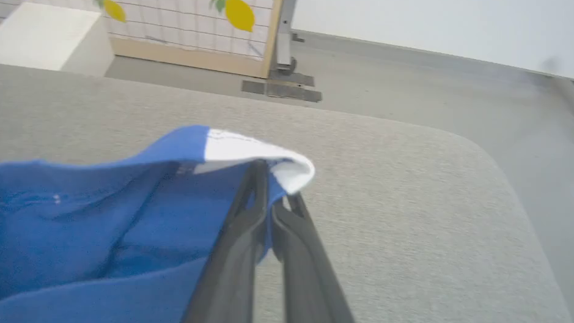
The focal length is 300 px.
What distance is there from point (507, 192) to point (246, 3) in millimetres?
651

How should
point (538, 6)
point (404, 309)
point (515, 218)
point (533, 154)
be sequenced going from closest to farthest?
point (404, 309), point (515, 218), point (538, 6), point (533, 154)

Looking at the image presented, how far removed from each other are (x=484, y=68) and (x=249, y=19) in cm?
97.4

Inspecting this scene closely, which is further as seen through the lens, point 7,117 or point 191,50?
point 191,50

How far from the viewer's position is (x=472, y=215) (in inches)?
14.23

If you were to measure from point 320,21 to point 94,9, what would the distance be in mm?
654

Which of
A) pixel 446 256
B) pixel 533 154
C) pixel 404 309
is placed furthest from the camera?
pixel 533 154

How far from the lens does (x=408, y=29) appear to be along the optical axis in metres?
0.972

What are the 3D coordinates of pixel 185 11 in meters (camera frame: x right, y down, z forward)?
(-0.258, -0.385, 0.737)

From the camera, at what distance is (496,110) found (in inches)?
43.17

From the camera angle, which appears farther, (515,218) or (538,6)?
(538,6)

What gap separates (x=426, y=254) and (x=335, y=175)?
115 mm

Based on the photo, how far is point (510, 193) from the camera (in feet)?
1.350

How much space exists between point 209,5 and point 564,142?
121.8 centimetres

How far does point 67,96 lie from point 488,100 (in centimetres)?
125.5

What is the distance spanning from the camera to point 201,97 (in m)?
0.370

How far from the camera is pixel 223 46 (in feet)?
2.703

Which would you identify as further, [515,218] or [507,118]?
[507,118]

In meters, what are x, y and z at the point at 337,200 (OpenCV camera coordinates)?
(0.053, 0.040, 0.322)

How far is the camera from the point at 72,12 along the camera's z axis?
0.713 metres

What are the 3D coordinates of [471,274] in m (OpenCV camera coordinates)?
(0.181, 0.111, 0.318)

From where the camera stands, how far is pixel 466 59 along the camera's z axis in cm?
114.2

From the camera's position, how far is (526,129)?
3.518ft
